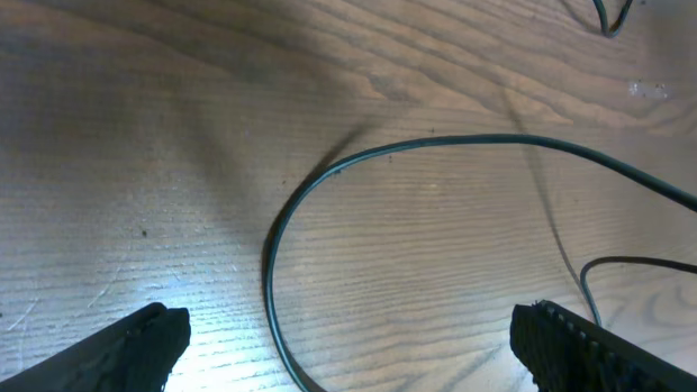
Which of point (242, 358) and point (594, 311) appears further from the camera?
point (594, 311)

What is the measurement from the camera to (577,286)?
0.33 m

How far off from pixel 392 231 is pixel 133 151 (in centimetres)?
14.5

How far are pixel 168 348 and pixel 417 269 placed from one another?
0.566 ft

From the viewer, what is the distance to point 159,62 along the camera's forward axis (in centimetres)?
16.1

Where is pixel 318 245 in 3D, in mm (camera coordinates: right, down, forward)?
(-16, 27, 203)

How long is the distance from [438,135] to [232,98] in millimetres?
133

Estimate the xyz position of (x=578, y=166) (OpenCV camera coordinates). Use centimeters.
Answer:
(20.5, -2.6, 32.2)

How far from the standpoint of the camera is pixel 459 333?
0.852 feet

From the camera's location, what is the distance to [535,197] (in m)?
0.29

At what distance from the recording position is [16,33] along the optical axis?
0.452 ft

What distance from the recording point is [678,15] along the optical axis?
400 mm

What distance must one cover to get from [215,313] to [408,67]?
7.00 inches

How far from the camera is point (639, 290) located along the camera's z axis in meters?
0.39

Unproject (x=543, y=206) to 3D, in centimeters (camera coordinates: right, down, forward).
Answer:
(16.2, 0.8, 30.1)

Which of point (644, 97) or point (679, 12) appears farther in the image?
point (679, 12)

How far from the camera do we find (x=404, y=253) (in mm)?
232

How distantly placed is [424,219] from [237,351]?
13.4 cm

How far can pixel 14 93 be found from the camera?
0.14 m

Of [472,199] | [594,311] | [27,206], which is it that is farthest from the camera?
[594,311]

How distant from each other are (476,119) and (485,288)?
0.12 m

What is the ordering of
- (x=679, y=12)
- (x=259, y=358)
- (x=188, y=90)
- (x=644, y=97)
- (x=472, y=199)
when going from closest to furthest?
(x=188, y=90) < (x=259, y=358) < (x=472, y=199) < (x=644, y=97) < (x=679, y=12)

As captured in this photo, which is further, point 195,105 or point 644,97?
point 644,97
